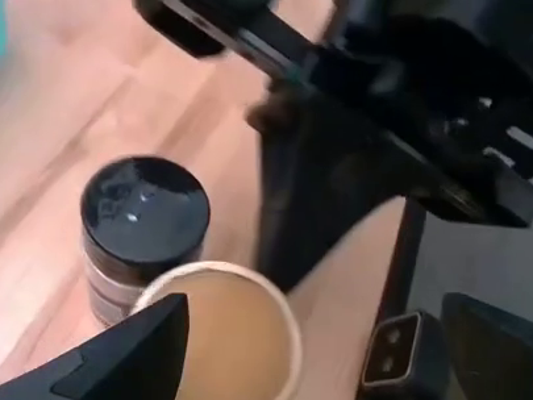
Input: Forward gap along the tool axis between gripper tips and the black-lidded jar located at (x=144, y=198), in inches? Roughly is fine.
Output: Roughly 2 inches.
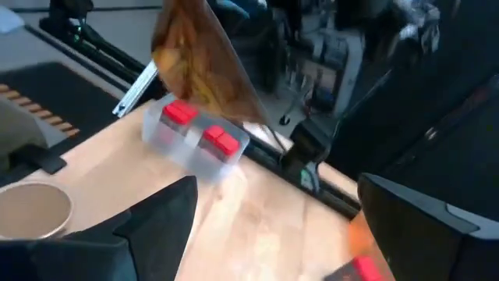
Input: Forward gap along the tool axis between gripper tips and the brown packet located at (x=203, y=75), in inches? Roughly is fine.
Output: Roughly 4 inches.
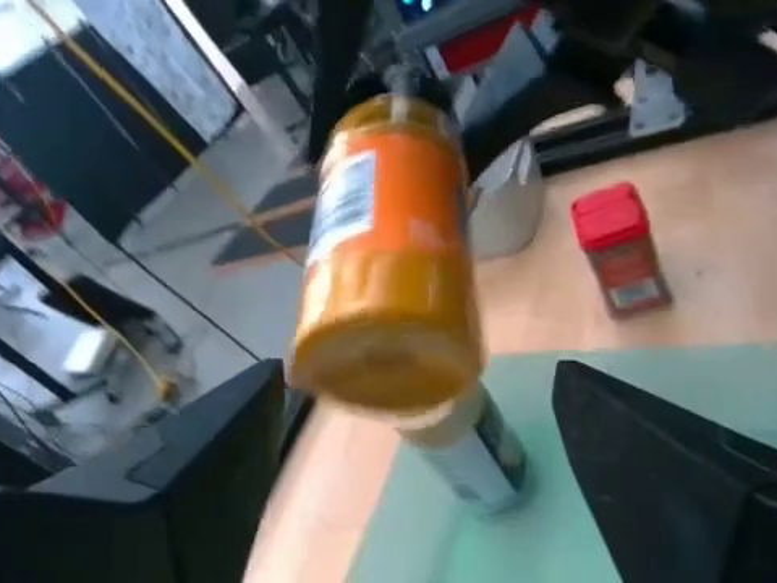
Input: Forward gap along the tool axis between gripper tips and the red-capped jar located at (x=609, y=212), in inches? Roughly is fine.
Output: Roughly 11 inches.
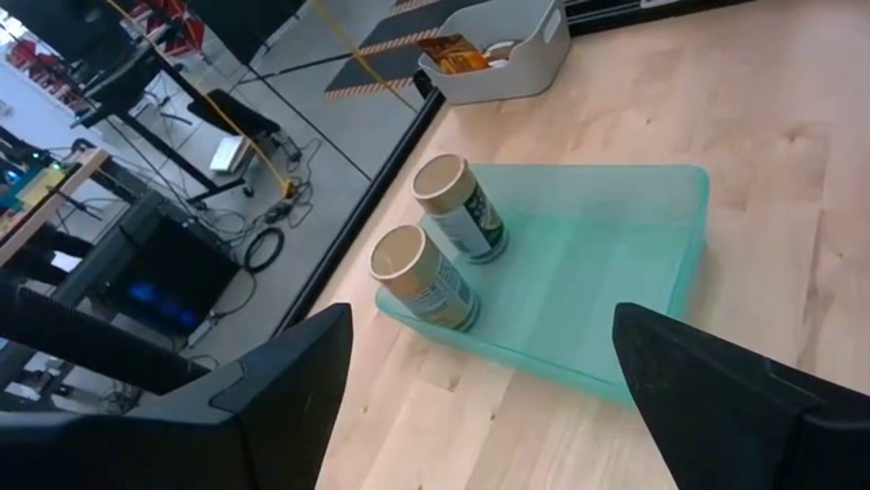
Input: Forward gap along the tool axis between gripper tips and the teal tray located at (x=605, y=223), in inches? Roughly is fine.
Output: Roughly 12 inches.
